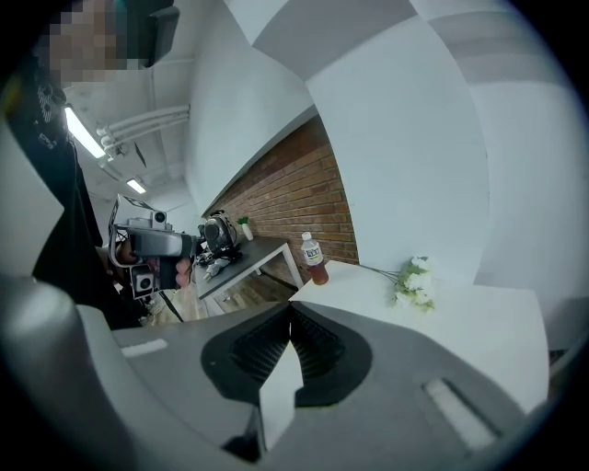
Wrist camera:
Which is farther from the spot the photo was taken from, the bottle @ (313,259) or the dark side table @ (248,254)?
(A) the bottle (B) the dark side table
B
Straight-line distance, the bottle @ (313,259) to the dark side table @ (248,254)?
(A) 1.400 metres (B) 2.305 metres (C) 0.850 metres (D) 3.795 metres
C
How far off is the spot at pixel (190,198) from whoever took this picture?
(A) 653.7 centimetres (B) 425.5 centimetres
B
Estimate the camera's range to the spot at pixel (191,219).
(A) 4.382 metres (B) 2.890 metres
A
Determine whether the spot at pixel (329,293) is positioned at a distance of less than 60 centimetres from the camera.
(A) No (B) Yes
B
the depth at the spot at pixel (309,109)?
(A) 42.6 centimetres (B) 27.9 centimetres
A
